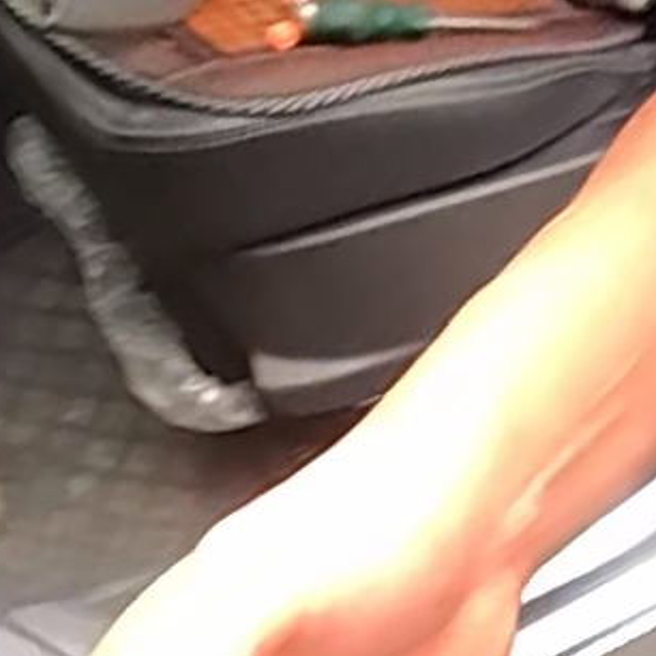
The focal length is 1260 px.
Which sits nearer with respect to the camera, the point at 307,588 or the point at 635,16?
the point at 307,588

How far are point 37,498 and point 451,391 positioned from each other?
2.508ft

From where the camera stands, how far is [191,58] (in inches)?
30.74

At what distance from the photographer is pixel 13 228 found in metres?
1.159

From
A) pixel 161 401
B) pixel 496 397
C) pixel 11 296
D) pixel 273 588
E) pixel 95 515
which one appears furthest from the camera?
pixel 11 296

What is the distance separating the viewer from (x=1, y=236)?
1157 millimetres

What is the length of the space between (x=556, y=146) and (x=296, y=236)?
0.185 meters

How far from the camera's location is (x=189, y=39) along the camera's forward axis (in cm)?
80.4

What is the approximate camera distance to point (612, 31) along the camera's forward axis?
0.898m

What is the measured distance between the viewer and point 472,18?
85.9 cm

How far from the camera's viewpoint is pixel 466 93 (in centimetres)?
76.4

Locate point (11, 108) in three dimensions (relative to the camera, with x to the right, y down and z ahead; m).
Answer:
(-0.262, -0.181, 1.109)

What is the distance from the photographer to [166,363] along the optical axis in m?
0.882

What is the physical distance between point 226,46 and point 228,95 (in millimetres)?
77

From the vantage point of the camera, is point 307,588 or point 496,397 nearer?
point 307,588

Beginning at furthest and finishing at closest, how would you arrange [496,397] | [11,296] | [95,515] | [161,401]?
[11,296]
[95,515]
[161,401]
[496,397]

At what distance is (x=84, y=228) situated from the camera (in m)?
0.955

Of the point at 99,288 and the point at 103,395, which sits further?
the point at 103,395

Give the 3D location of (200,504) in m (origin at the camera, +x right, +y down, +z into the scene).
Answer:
(-0.099, 0.138, 0.984)

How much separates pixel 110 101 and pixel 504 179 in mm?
251

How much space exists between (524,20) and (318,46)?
172 millimetres

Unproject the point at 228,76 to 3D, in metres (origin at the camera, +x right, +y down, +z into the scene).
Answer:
(-0.057, -0.145, 0.759)
